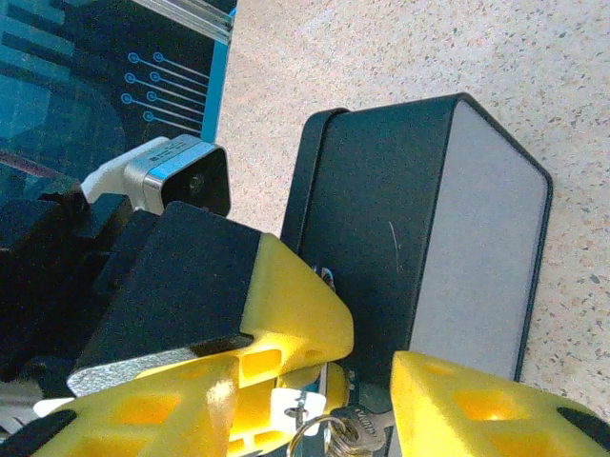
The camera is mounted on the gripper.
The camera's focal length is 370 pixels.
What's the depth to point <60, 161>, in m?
Around 0.576 meters
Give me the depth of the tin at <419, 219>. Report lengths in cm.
Around 12.7 centimeters
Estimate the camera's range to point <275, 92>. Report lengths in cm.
Around 48.4 centimeters
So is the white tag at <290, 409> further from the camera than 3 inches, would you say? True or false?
True
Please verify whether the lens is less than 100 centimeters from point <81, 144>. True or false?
True
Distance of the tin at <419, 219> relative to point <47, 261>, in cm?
Around 11.0 centimeters
